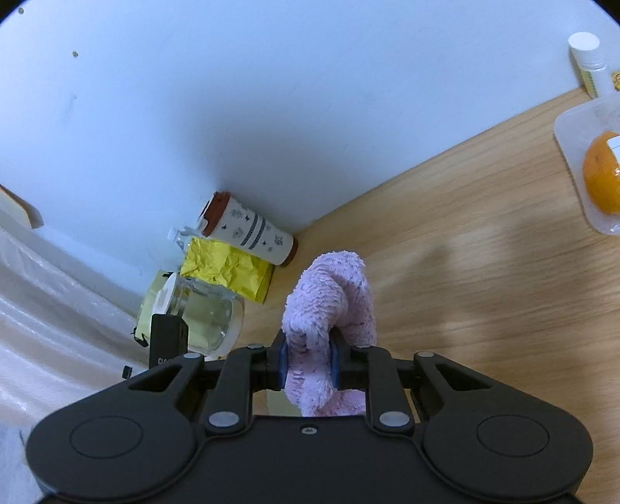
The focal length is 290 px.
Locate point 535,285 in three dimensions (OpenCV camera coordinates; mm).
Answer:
(183, 11, 179)

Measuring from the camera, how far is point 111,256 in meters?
0.978

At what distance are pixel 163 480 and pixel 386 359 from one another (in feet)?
0.241

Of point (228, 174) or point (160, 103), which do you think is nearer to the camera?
point (160, 103)

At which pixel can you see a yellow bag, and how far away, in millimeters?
(229, 271), 560 millimeters

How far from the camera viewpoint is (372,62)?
0.243 meters

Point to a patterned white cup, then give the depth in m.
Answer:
(248, 229), 0.492 m

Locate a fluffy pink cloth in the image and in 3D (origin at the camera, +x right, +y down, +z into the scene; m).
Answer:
[333, 295], at (0.011, 0.010, 0.124)

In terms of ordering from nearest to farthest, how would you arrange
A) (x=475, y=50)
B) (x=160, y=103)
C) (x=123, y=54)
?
1. (x=475, y=50)
2. (x=123, y=54)
3. (x=160, y=103)

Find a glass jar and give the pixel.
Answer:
[205,318]

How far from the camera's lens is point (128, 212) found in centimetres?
63.0

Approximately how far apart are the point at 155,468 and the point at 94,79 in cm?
49.5

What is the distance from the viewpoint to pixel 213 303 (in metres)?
0.627

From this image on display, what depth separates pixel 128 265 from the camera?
3.351ft

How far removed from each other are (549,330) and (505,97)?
0.829ft

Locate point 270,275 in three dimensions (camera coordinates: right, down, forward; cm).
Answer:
(-7.5, 0.9, 58.9)

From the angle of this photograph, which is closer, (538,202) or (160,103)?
(538,202)

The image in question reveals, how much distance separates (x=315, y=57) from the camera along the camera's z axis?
25.0 cm

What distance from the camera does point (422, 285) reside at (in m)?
0.284

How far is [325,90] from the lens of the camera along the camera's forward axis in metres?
0.289

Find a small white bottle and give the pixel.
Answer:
(589, 62)

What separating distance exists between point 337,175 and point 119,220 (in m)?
0.626
